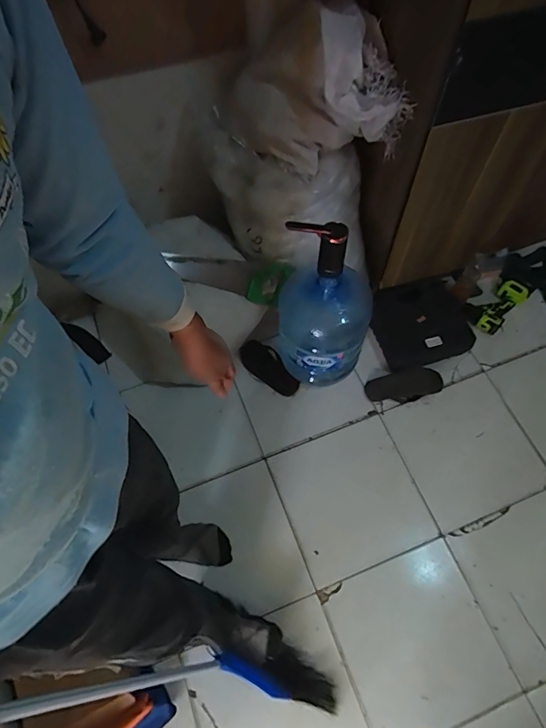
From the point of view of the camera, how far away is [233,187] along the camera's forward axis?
1.171 meters

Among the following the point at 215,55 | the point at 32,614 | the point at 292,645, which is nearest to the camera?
the point at 32,614

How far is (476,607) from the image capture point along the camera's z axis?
115.2 cm

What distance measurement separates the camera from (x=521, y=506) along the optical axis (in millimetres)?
1264

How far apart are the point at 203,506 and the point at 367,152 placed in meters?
1.093

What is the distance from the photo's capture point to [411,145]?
3.399 feet

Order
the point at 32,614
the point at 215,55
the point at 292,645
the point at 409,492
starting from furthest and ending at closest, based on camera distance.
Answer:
the point at 409,492, the point at 292,645, the point at 215,55, the point at 32,614

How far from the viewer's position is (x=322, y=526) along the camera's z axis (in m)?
1.261

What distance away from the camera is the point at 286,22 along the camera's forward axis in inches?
35.51

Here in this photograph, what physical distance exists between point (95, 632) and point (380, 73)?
1159 mm

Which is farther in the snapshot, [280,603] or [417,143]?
[280,603]

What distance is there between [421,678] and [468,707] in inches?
4.60

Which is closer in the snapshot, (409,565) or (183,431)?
(409,565)

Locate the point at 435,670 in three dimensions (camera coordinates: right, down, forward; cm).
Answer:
(41.8, 78.8, 110.2)

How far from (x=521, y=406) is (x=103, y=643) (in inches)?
53.62

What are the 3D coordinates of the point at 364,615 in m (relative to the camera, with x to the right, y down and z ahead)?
(0.247, 0.681, 1.161)

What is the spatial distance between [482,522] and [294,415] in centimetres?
63.1

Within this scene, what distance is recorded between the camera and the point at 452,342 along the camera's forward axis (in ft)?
4.780

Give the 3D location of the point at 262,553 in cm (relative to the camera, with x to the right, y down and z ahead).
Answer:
(-3.2, 54.2, 122.7)

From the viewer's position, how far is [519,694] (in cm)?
106.7

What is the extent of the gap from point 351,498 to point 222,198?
0.957m

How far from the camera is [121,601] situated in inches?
24.93
